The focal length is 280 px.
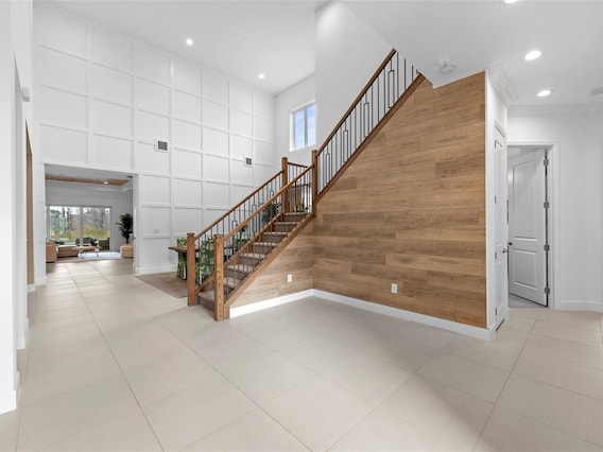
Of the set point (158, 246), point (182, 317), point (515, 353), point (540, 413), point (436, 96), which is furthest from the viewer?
point (158, 246)

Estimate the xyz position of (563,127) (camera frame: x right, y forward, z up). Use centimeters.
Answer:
(383, 397, 144)

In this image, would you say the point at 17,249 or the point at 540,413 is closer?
the point at 540,413

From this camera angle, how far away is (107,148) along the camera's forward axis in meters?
7.25

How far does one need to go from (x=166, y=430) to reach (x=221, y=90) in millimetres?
9384

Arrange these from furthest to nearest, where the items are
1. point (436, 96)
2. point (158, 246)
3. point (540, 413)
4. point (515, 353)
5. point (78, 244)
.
point (78, 244) → point (158, 246) → point (436, 96) → point (515, 353) → point (540, 413)

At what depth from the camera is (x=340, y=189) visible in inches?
177

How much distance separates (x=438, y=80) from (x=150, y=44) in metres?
7.98

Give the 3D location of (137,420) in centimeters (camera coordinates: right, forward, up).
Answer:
(-104, 187, -124)

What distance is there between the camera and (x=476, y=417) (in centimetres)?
179

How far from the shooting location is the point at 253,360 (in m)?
2.66

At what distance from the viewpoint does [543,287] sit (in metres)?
4.17

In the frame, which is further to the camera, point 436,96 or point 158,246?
point 158,246

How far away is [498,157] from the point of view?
11.2 ft

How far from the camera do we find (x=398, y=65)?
4733mm

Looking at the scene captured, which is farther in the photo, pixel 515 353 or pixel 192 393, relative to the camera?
pixel 515 353

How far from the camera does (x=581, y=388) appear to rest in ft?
6.81

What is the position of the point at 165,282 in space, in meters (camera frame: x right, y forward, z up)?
(-2.96, 6.37, -1.24)

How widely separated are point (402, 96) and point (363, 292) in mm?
2748

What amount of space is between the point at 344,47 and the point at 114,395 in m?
7.13

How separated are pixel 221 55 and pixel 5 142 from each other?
25.4ft

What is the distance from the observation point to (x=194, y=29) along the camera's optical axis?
727 centimetres

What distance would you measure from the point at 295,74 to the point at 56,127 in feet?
21.4
